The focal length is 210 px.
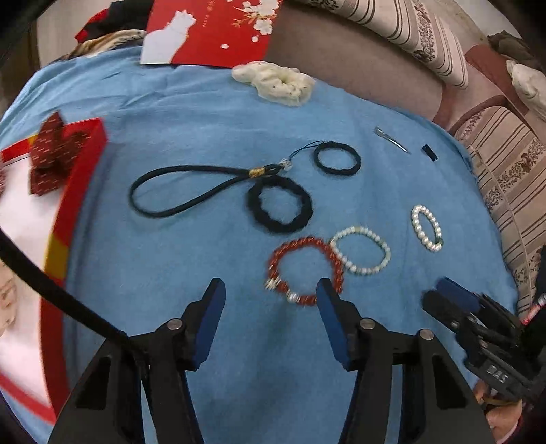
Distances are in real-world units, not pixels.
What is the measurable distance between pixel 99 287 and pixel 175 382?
0.111 m

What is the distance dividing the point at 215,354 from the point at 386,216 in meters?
0.214

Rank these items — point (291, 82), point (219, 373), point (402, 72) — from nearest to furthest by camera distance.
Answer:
point (219, 373), point (291, 82), point (402, 72)

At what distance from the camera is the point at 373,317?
0.153 metres

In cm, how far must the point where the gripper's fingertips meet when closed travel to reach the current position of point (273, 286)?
1.7

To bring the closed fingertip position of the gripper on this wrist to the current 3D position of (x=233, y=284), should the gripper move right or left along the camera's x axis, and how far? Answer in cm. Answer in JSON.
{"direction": "left", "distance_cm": 2.6}

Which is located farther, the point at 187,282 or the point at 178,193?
the point at 178,193

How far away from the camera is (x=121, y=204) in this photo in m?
0.139

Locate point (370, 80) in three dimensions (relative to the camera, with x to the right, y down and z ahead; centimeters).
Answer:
(24.5, -36.8, 38.1)

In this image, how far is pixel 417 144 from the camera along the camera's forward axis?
33.8 cm

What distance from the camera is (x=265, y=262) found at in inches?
6.00

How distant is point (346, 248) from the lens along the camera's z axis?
178 mm

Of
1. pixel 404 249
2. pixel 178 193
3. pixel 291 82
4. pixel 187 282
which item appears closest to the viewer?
pixel 187 282

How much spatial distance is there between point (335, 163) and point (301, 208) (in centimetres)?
8.1

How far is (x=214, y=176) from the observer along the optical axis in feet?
0.562

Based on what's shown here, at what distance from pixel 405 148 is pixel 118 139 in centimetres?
43.5

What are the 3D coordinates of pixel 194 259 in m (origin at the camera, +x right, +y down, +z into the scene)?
(-0.054, 0.021, 0.139)

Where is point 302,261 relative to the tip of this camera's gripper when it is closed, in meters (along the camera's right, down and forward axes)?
(0.024, -0.009, 0.031)

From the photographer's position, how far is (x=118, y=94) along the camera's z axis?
0.196m

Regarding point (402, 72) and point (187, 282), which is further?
point (402, 72)

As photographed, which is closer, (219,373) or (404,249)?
(219,373)

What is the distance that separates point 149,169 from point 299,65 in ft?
1.356

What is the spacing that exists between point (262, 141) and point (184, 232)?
0.123m

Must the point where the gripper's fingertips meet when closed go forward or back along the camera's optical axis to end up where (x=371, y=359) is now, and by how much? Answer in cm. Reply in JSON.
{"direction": "back", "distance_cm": 7.6}

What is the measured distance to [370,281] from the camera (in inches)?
6.66

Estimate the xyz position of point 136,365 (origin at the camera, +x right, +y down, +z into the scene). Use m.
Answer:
(-0.052, 0.052, 0.055)

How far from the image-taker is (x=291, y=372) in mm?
119
